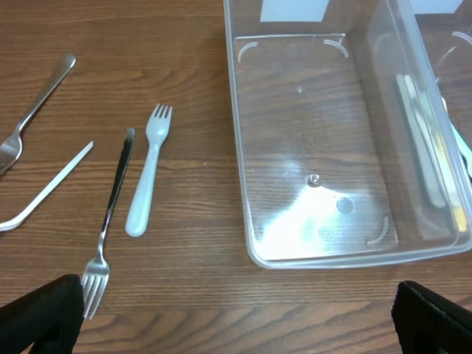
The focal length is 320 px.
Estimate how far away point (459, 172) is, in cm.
26.4
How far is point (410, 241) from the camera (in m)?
0.341
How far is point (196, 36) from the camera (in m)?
0.421
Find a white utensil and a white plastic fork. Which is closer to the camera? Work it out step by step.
White utensil: pixel (8, 225), depth ≈ 32.3 cm
White plastic fork: pixel (158, 123), depth ≈ 36.5 cm
Compare the depths: 32.3 < 36.5
Answer: white utensil
